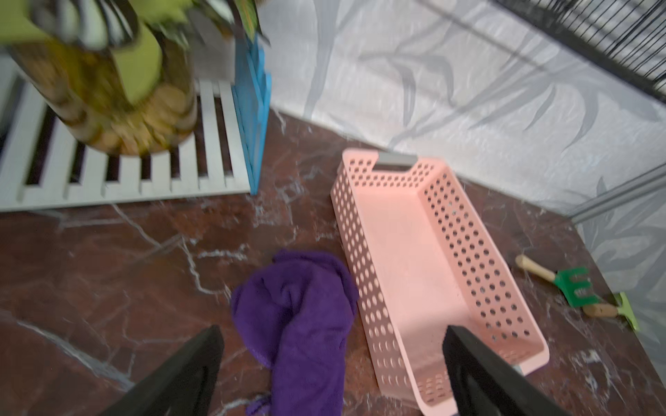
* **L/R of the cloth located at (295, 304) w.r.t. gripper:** Left
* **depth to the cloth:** 267 millimetres
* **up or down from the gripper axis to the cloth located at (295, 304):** Down
